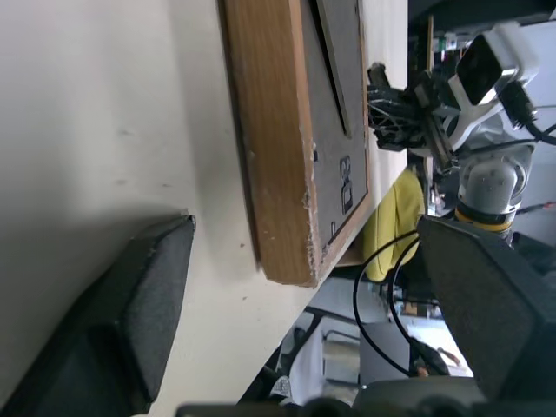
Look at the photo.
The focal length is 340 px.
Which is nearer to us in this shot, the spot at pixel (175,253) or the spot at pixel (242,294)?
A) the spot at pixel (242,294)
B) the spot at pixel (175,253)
B) the spot at pixel (175,253)
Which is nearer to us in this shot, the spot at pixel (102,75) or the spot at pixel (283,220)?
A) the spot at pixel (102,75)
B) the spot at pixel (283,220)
A) the spot at pixel (102,75)
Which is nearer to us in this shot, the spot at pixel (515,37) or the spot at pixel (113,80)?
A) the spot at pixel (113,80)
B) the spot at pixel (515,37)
A) the spot at pixel (113,80)
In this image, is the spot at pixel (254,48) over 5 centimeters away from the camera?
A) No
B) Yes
B) Yes
